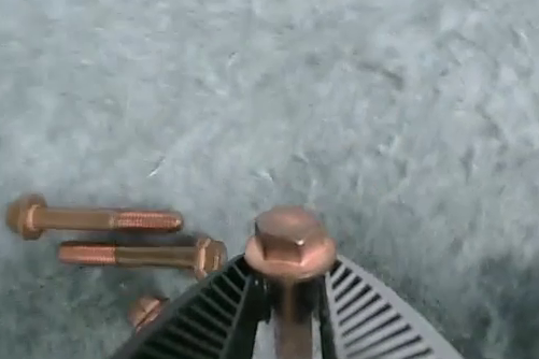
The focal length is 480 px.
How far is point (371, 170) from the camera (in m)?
0.217
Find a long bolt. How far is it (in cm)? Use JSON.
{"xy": [291, 247], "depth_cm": 10.9}
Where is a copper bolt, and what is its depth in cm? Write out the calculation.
Pixel: (30, 217)
Edge pixels: (6, 216), (182, 216)
Span in the image = 182 − 6 = 176 px
Real span ≈ 7.6 cm
Distance = focal length × real span / span in the image = 480 × 7.6 / 176 = 20.7 cm
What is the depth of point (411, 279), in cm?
20.5
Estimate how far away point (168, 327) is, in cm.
9.6
